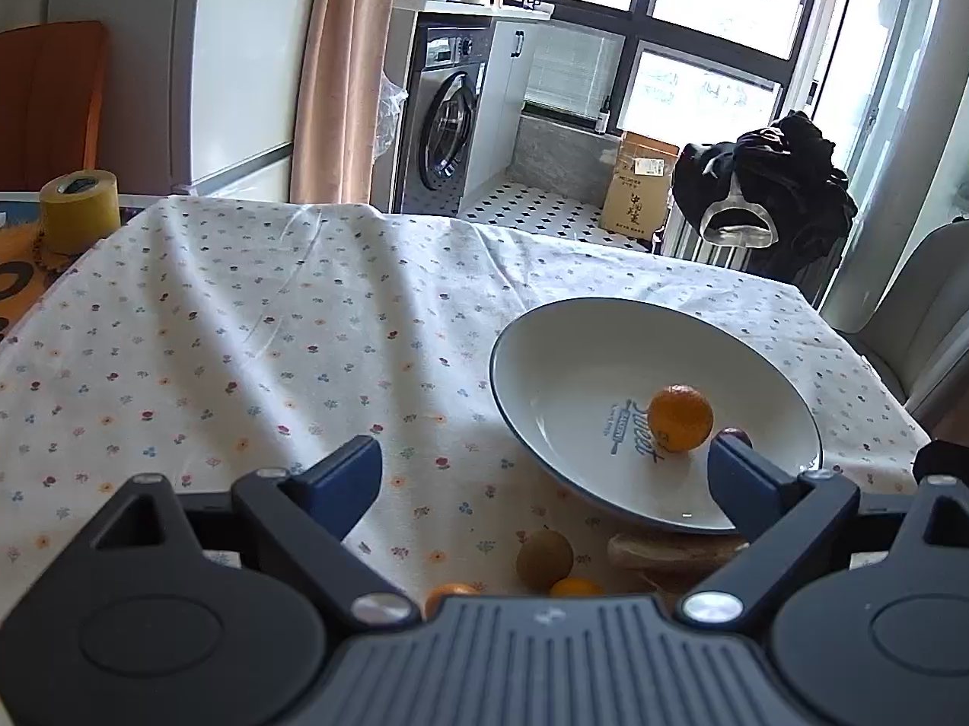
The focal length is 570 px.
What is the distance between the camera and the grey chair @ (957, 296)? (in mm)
987mm

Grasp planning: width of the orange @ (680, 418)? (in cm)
3.9cm

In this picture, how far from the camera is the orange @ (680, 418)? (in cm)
32.3cm

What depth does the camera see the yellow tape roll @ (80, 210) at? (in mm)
355mm

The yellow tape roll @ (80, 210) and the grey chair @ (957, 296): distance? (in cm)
143.4cm

